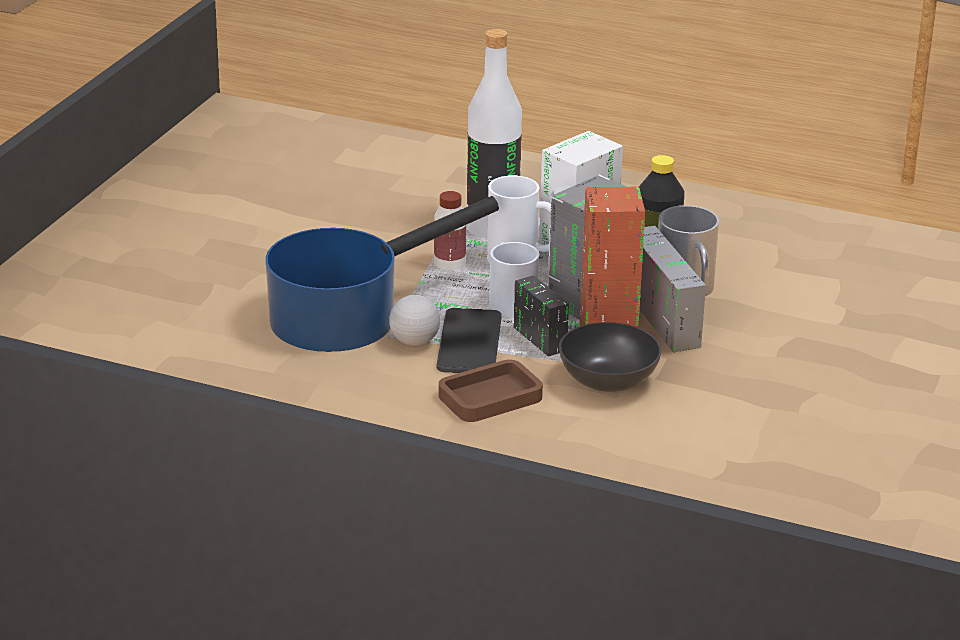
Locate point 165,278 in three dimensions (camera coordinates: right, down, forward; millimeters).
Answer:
(-434, -57, 3015)

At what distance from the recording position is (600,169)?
301.6cm

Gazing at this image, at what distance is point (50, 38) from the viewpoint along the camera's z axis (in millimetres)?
5377

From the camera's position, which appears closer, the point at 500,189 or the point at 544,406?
the point at 544,406

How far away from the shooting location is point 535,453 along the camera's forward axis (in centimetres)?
265.2

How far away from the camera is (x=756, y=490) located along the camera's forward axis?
2590mm

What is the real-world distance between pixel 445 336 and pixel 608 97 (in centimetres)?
233.8

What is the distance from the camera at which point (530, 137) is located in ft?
16.163

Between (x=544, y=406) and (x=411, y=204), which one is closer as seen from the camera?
(x=544, y=406)

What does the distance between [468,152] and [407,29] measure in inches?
95.46

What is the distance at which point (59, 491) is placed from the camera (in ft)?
8.100

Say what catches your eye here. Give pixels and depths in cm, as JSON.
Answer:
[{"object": "box", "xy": [612, 255], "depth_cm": 279.3}, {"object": "bottle", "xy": [492, 128], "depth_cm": 304.0}]

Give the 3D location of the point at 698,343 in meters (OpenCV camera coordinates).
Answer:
(0.287, 0.031, 2.867)

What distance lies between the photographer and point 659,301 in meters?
2.880

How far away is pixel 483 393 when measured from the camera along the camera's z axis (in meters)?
2.763

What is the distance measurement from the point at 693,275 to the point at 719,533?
0.750 meters

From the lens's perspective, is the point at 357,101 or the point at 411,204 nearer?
the point at 411,204

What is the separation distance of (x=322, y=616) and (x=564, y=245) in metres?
0.714
